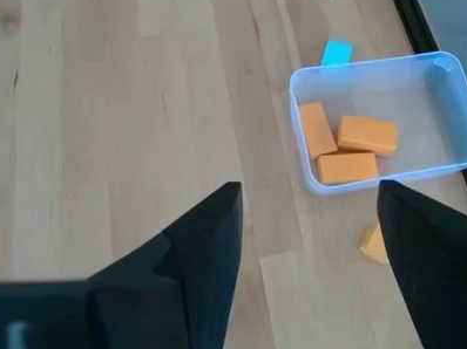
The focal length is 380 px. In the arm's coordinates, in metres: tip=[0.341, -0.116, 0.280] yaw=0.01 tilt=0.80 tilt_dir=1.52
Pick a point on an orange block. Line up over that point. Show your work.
Orange block: pixel (317, 132)
Going straight down, the gripper lands at: (263, 283)
Error right in the picture ≈ 0.057 m
Error up in the picture ≈ 0.156 m
Picture right, in the arm's axes = (cos(yaw), sin(yaw)) = (cos(0.01), sin(0.01)) = (1.000, 0.010)
Picture up, in the arm's axes = (-sin(yaw), cos(yaw)) = (-0.010, 1.000)
Move = error right × picture right + error up × picture up = 0.057 × (1.000, 0.010) + 0.156 × (-0.010, 1.000) = (0.055, 0.157) m
Goal = tip + move = (0.341, -0.116) + (0.055, 0.157) = (0.396, 0.041) m
Distance to move = √(0.055² + 0.157²) = 0.166 m
Already lined up (within 0.02 m)? 0.166 ≥ 0.02, so no
